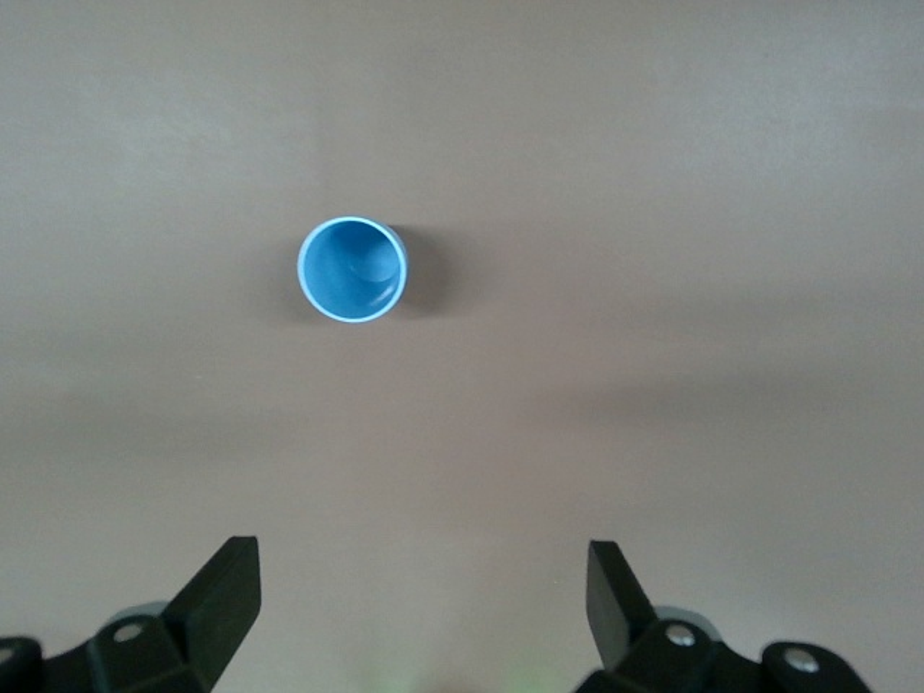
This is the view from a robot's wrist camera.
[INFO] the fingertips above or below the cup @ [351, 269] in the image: below
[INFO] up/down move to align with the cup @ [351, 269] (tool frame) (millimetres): 91 up
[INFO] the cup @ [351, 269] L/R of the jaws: left
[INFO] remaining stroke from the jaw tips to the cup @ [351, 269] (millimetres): 357
